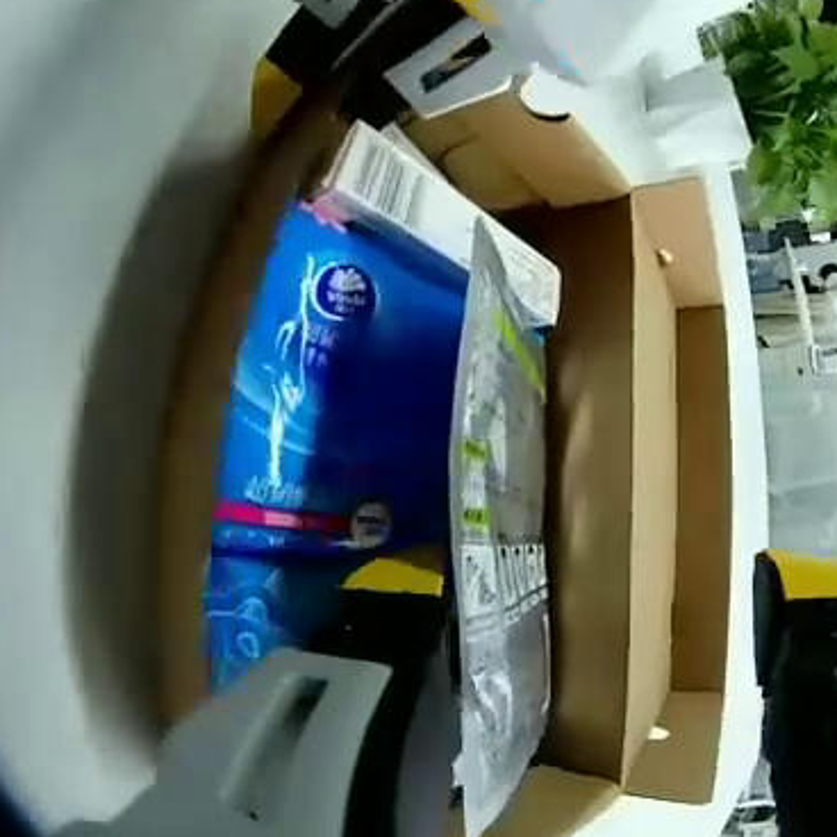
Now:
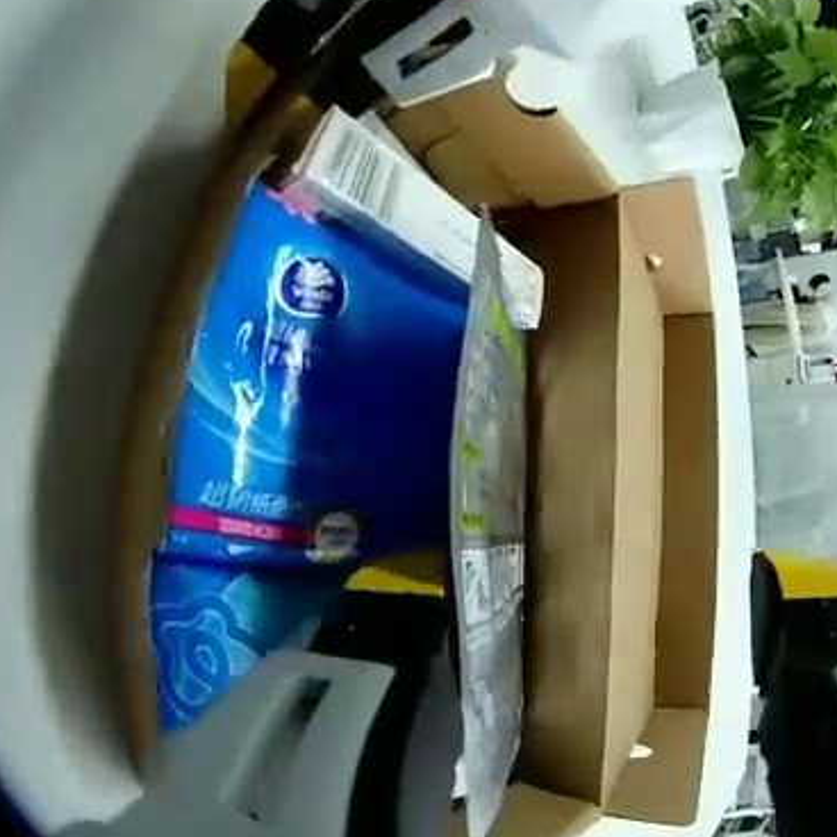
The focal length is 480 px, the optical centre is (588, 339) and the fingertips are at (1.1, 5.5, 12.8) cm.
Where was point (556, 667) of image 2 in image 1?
[580, 653]
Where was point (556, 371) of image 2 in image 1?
[579, 366]
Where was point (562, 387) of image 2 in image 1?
[585, 382]
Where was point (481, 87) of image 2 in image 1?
[498, 99]
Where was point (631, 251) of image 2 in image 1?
[643, 248]
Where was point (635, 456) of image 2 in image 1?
[650, 449]
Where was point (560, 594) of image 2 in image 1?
[583, 583]
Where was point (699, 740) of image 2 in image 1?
[715, 722]
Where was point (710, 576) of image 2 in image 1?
[725, 566]
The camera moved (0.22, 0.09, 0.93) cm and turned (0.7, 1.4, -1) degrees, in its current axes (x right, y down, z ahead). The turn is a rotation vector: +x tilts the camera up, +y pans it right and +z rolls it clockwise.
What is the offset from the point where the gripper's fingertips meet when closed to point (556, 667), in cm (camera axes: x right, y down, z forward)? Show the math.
Same point in image 1: (580, 653)
Lens distortion: too large to triangulate
Estimated depth: about 16.7 cm
Right of the camera: about -1.4 cm
Down from the camera: about 13.8 cm
Offset = (right, down, depth) - fingertips = (-1.4, 13.8, 16.7) - (1.1, 5.5, 12.8) = (-2.5, 8.3, 3.9) cm
Between the fingers? no
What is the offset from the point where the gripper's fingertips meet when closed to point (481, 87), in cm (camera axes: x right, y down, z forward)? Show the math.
Same point in image 1: (498, 99)
Lens distortion: too large to triangulate
Estimated depth: about 17.4 cm
Right of the camera: about -4.4 cm
Down from the camera: about -10.4 cm
Offset = (right, down, depth) - fingertips = (-4.4, -10.4, 17.4) - (1.1, 5.5, 12.8) = (-5.5, -15.9, 4.6) cm
Between the fingers? no
